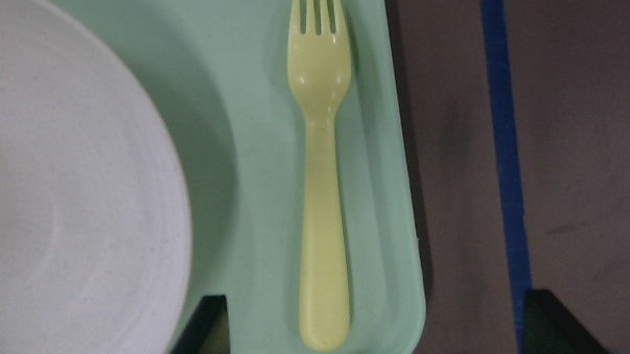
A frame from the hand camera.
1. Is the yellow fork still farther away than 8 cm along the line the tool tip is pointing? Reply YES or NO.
NO.
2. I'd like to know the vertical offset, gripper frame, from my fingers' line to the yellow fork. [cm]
up by 2.6
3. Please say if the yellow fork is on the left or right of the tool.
left
